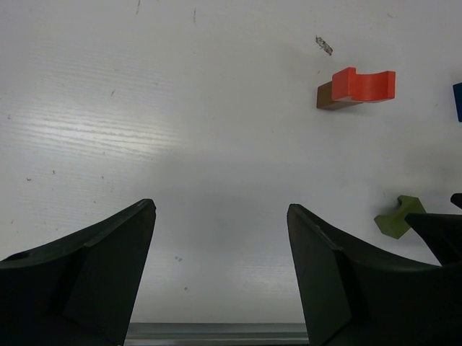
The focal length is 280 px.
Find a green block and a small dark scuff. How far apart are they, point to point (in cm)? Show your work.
Green block: pixel (392, 223), depth ≈ 39.1 cm
Small dark scuff: pixel (320, 40), depth ≈ 37.6 cm
Gap across the image ≈ 27.0 cm
Depth gap = 39.1 − 37.6 = 1.5 cm
Distance = √(gap across the image² + depth gap²) = √(27.0² + 1.5²) = 27.0 cm
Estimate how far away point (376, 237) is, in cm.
41.7
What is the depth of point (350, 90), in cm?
29.9
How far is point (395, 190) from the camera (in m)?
0.420
